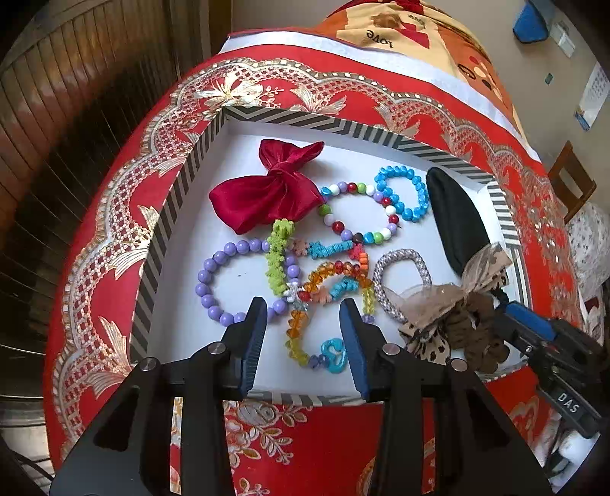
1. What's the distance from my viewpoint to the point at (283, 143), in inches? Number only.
7.8
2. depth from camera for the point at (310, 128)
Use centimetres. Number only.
20.8
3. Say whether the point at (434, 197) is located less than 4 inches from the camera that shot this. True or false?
false
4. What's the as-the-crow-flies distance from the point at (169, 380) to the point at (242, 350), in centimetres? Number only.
3.1
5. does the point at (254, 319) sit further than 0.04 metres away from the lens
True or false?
true
